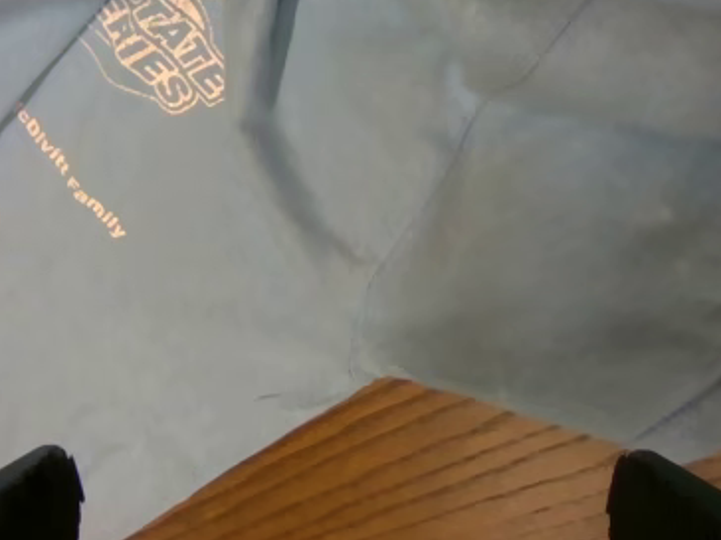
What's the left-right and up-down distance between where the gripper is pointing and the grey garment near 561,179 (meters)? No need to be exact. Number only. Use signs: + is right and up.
[+0.07, +0.01]
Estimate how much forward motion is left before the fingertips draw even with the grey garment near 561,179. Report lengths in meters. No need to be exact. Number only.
0.12
